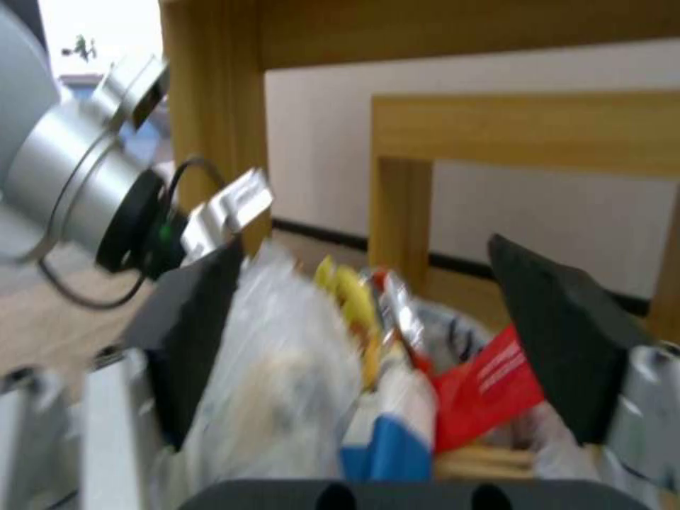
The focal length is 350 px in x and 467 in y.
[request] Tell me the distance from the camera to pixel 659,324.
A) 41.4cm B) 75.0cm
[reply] B
